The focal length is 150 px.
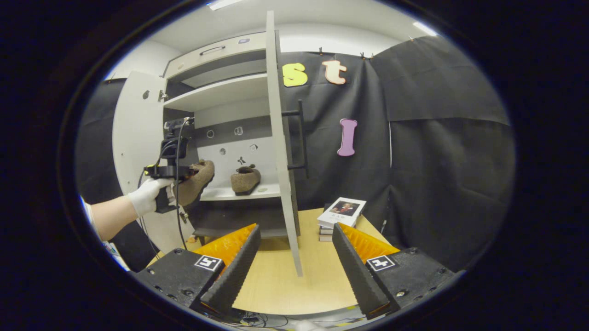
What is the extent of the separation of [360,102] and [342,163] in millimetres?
562

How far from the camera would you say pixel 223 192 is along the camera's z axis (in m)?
0.517

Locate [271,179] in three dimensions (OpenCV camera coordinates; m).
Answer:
(-0.106, 0.057, 0.655)

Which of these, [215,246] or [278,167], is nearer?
[215,246]

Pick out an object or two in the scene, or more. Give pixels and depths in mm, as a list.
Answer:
- cabinet (216,92): 442 mm

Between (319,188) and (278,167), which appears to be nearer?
(278,167)

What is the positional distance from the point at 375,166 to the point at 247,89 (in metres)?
1.018

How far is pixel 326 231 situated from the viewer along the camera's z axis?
1.985ft

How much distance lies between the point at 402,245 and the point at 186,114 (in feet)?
6.055

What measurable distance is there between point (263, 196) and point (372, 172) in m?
0.879

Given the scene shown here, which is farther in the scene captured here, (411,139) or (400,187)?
(400,187)

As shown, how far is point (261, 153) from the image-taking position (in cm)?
74.4

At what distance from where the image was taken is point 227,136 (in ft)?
2.293

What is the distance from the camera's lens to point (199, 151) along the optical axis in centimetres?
69.1

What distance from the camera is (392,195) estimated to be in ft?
3.318

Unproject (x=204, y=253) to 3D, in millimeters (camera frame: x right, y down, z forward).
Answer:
(-67, 71, 75)

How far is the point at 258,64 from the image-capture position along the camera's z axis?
49.6 centimetres

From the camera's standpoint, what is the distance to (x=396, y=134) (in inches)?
34.14
